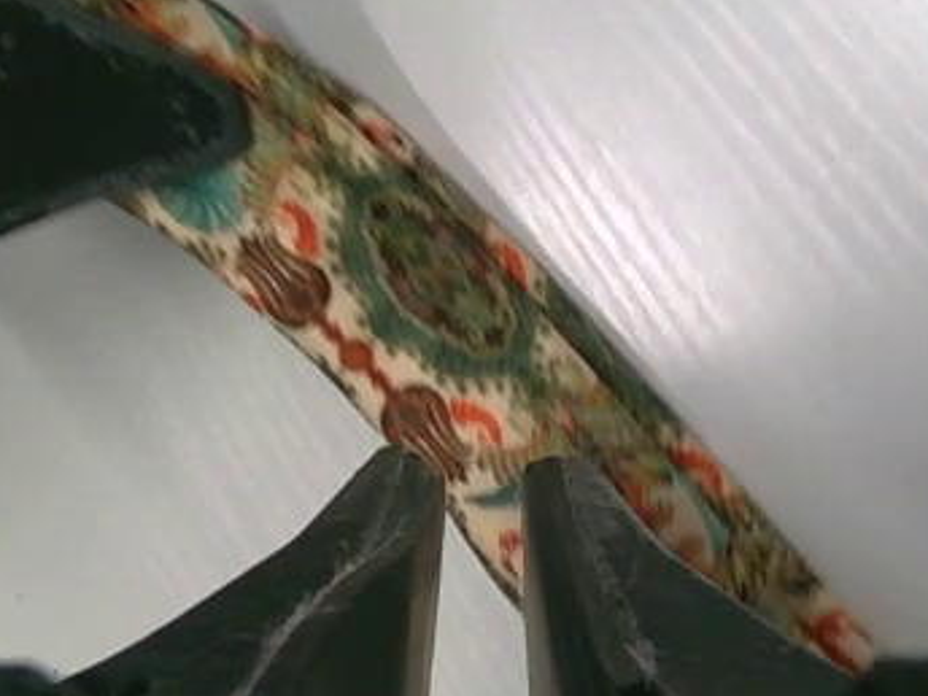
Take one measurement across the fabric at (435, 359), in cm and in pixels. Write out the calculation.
Physical span ≈ 3.8 cm
Opposite edges: (373, 422), (533, 262)
Span in the image = sqrt((533 - 373)^2 + (422 - 262)^2) = 226 px
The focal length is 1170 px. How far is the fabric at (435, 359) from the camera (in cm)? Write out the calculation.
Depth = focal length * physical span / span in the image = 1170 * 3.8 / 226 = 19.7 cm
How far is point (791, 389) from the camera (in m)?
0.179
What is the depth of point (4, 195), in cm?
17.7
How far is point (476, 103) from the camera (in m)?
0.199
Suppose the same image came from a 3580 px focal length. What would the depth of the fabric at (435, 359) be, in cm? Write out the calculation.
Depth = focal length * physical span / span in the image = 3580 * 3.8 / 226 = 60.2 cm
